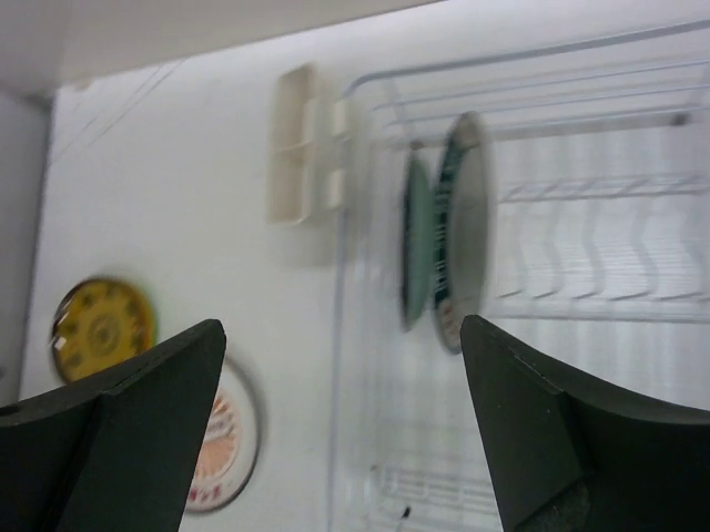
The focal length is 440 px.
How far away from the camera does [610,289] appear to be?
375 millimetres

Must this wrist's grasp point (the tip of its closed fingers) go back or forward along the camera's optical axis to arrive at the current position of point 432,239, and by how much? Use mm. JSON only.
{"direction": "forward", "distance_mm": 192}

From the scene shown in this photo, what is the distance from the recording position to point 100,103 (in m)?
0.625

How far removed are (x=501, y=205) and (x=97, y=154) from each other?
1.814 feet

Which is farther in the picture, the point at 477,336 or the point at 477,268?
the point at 477,268

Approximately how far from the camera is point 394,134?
18.15 inches

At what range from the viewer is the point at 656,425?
0.053m

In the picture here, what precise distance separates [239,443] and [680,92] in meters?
0.538

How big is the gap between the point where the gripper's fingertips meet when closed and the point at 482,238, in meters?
0.172

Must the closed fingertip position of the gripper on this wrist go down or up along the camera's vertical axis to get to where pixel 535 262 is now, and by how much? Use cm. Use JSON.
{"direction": "up", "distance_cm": 2.6}

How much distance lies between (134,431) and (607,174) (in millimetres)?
418

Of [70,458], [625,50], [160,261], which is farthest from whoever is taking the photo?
[160,261]

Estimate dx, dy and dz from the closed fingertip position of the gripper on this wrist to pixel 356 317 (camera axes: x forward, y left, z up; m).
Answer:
(0.304, -0.005, -0.031)

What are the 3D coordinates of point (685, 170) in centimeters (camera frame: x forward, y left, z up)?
(36.7, -27.8, 8.4)

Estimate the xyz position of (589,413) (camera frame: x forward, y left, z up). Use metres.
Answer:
(0.068, -0.036, -0.023)

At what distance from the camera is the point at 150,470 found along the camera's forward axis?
9.6 cm

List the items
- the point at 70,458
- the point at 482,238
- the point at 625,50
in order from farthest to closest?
the point at 625,50, the point at 482,238, the point at 70,458

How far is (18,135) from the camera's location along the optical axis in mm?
687

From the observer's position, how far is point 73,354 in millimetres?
549

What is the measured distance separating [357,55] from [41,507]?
1.668 feet

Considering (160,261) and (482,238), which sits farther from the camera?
(160,261)

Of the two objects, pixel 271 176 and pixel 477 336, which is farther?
pixel 271 176

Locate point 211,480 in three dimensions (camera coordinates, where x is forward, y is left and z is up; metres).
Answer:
(0.472, 0.158, -0.230)

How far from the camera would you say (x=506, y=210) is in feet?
1.357

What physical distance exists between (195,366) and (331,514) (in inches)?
15.04

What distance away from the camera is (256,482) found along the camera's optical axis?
467mm

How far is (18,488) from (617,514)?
0.086 meters
